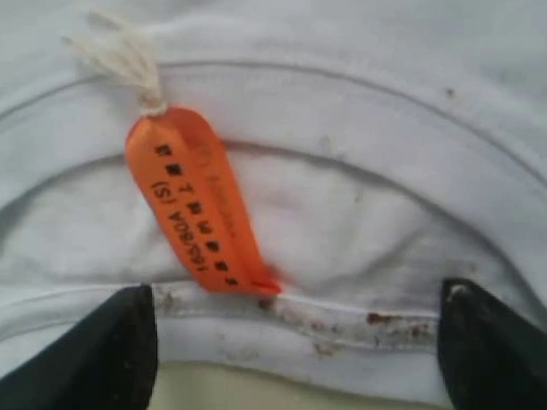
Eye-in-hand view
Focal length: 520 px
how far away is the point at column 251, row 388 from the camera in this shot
146 mm.

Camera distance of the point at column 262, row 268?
127 mm.

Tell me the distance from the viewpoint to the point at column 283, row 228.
124 mm.

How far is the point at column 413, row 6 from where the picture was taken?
101 mm.

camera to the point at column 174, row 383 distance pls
150 mm.

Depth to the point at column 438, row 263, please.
119 mm.

